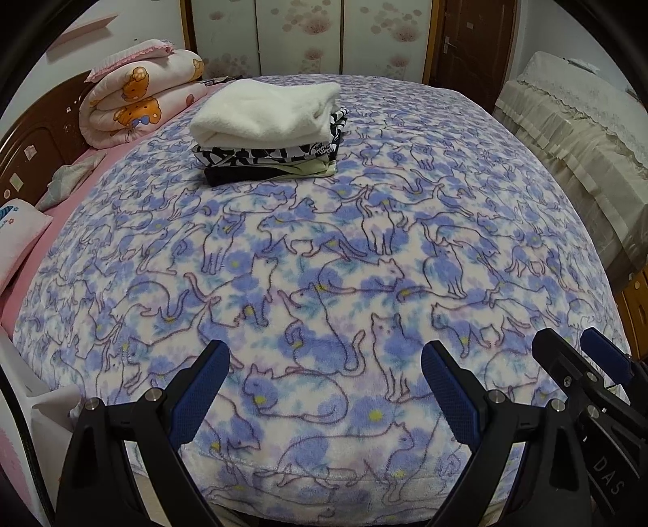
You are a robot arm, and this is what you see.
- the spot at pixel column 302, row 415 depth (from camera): 22.1 cm
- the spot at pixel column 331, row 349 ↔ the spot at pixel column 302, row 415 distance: 7.8 cm
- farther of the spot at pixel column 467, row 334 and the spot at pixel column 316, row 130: the spot at pixel column 316, row 130
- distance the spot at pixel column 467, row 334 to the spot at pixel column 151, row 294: 42.1 cm
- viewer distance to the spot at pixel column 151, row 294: 28.9 cm
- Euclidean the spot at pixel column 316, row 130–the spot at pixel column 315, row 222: 16.5 cm
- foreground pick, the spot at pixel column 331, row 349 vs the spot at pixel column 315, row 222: the spot at pixel column 331, row 349
